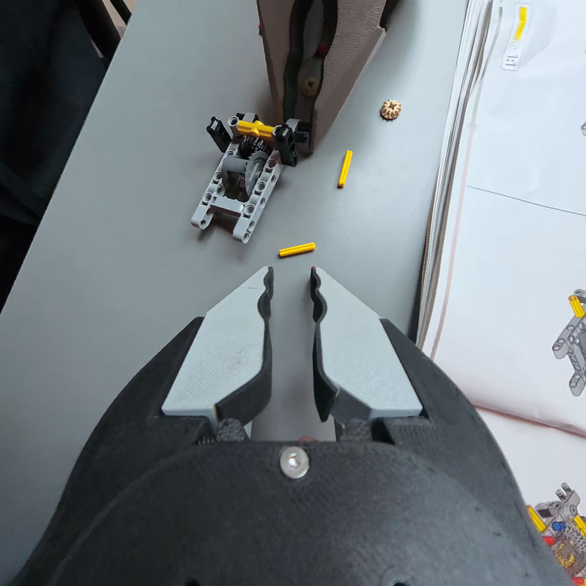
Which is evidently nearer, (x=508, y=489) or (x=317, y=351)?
(x=508, y=489)

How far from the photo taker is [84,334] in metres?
0.170

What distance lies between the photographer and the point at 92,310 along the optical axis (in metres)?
0.171

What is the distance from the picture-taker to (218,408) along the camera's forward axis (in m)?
0.064

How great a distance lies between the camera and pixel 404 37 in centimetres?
16.9

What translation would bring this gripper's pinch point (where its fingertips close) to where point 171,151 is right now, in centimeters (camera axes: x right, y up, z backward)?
(-8.7, 8.9, -2.6)

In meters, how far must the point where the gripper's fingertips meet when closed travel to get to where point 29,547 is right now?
0.245

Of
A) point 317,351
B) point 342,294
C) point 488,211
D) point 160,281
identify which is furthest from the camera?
point 160,281

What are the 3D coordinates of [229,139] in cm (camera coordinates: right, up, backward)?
(-4.2, 10.1, -16.3)

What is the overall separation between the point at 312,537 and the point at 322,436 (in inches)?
4.63

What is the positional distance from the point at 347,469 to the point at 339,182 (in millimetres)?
155

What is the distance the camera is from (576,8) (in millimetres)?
156

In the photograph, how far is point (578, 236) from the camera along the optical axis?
0.456 feet

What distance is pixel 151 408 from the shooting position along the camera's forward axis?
63mm

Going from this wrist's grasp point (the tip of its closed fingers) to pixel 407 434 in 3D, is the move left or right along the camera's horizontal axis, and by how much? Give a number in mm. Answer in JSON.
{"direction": "right", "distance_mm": 28}

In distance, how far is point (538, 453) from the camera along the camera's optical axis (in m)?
0.132

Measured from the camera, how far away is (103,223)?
0.583 ft

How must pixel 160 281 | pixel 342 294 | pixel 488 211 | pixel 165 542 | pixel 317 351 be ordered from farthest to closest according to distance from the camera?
1. pixel 160 281
2. pixel 488 211
3. pixel 342 294
4. pixel 317 351
5. pixel 165 542

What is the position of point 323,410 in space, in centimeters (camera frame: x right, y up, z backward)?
(1.0, -3.6, -7.6)

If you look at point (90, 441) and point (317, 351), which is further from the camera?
point (317, 351)

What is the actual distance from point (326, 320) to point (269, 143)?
124 mm

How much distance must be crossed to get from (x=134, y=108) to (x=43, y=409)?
224mm

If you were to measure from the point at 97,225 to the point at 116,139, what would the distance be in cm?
6.7

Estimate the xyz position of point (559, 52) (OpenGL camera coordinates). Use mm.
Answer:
(166, 150, -153)

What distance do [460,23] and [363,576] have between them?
0.278 meters

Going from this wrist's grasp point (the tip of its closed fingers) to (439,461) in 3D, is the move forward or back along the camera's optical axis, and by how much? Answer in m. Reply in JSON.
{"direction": "back", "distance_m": 0.099}
